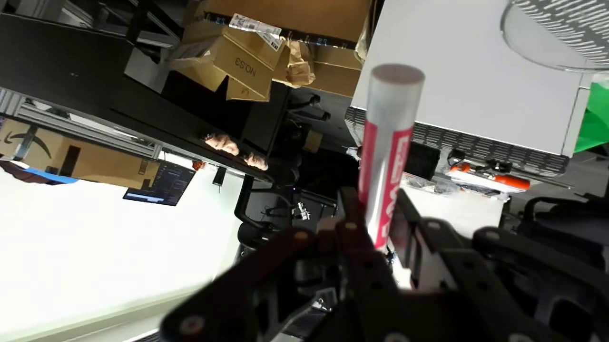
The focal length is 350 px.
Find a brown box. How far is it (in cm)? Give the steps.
Pixel: (62, 156)
Edges: (70, 176), (81, 141)
Size in the image = sqrt((81 - 70)^2 + (176 - 141)^2) = 37 px
Real size ≈ 15.7 cm
Distance = focal length * real size / size in the image = 350 * 15.7 / 37 = 148.5 cm
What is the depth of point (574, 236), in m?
1.596
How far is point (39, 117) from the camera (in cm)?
124.6
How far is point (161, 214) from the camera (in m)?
3.308
